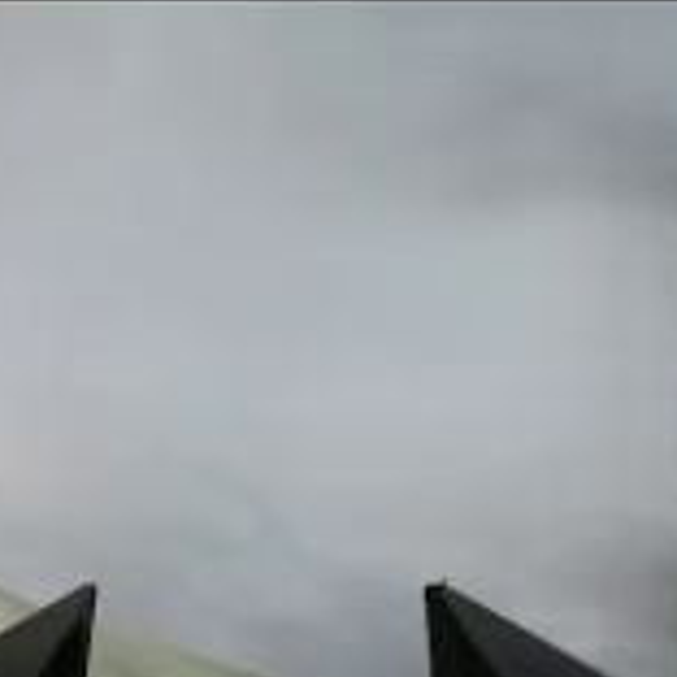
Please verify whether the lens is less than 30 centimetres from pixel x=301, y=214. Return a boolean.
true

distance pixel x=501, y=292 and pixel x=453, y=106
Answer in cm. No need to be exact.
4 centimetres

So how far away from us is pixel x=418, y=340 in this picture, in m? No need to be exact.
0.23 metres

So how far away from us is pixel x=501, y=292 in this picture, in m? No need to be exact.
0.21 metres

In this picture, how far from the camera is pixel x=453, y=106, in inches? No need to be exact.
8 inches

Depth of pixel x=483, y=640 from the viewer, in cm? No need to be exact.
16 centimetres

